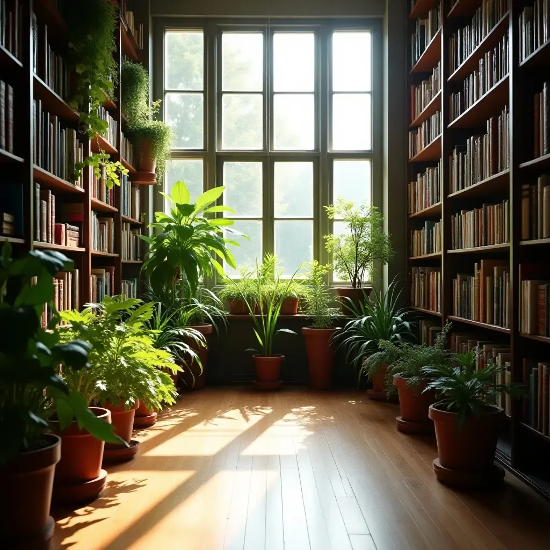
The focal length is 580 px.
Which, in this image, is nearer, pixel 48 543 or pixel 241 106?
pixel 48 543

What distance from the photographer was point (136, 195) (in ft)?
17.8

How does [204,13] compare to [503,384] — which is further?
[204,13]

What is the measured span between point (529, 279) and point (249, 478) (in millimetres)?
1776

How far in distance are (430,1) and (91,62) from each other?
9.87 ft

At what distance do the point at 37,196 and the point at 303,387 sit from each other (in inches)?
126

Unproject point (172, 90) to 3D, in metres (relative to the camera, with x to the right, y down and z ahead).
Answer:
(-1.05, -1.89, 5.95)

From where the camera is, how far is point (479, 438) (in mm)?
2814

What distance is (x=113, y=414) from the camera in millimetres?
3256

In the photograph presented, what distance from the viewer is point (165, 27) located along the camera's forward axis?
5.90 meters

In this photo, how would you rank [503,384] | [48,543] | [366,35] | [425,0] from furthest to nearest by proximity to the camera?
[366,35], [425,0], [503,384], [48,543]

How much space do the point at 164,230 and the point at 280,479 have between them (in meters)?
2.71

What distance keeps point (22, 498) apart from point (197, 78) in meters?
4.78

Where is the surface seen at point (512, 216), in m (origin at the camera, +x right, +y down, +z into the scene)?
(1.24, -0.31, 3.04)

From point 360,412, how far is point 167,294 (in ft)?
6.37

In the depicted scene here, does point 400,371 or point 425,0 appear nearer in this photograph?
point 400,371

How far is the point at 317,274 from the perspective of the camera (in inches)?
214

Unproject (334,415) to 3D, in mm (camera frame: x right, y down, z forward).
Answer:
(444, 1056, 4352)

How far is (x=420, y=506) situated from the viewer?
2.58m

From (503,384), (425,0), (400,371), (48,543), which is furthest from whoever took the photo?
(425,0)

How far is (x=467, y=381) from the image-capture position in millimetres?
2953

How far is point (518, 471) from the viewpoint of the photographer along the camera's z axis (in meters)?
3.02

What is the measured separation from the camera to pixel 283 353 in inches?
225
